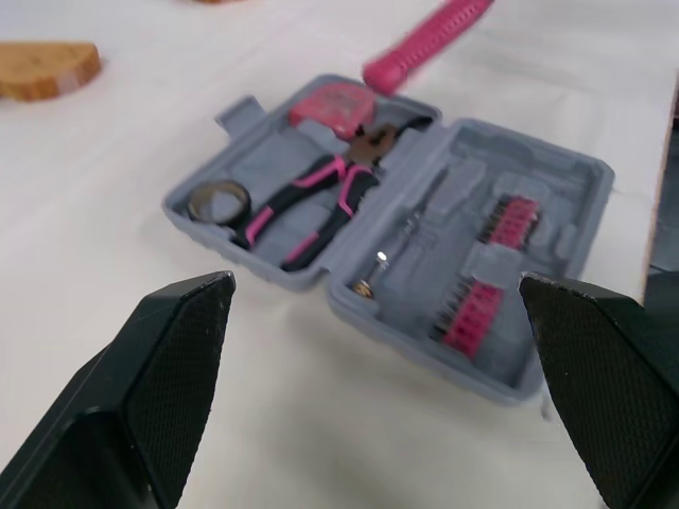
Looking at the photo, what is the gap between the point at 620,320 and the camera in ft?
0.227

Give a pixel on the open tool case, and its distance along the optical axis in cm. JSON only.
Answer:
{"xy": [578, 175], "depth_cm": 30.0}

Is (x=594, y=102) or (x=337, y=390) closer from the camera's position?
(x=337, y=390)

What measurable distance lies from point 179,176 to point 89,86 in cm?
19.0

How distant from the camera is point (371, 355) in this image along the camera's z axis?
0.224 m

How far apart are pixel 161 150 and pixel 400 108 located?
0.201 metres

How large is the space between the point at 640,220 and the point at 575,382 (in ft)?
0.869

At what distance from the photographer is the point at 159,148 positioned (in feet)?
1.110

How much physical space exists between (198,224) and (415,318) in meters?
0.152

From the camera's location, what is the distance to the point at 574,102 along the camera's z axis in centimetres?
37.6

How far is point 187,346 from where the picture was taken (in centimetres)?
7.3

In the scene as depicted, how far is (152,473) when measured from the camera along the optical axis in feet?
0.203

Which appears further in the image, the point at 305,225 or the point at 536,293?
the point at 305,225

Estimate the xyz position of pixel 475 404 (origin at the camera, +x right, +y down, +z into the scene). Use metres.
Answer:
(0.065, 0.075, 0.207)

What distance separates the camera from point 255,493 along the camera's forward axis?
18.2 cm

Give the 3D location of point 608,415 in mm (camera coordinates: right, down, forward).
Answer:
(44, 27, 69)

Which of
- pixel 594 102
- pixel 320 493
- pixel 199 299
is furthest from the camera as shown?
pixel 594 102

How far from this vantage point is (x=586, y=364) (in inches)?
2.99
